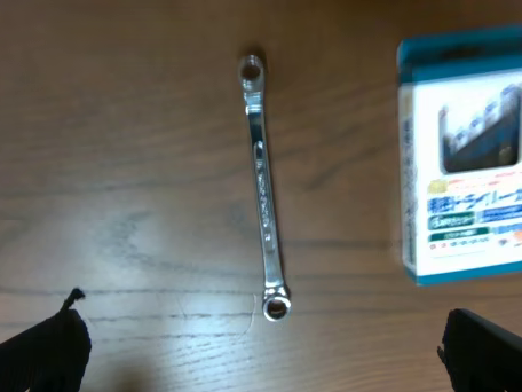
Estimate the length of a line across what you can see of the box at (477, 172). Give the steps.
True size ≈ 14.8 cm
Edge pixels: (474, 31), (480, 276)
Apparent size = √((480 - 474)² + (276 - 31)²) = 245 px
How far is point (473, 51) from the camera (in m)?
0.216
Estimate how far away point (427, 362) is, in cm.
27.5
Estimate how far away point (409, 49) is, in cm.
21.5
